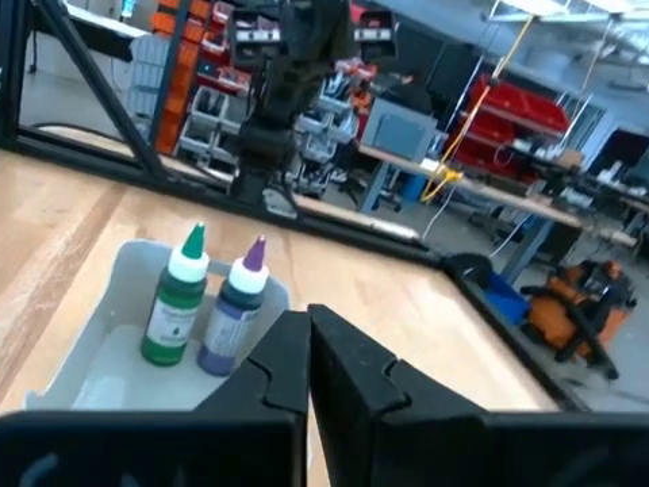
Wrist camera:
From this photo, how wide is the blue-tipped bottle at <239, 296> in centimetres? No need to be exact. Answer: About 3 centimeters.
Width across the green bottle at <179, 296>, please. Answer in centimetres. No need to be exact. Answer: About 3 centimeters.
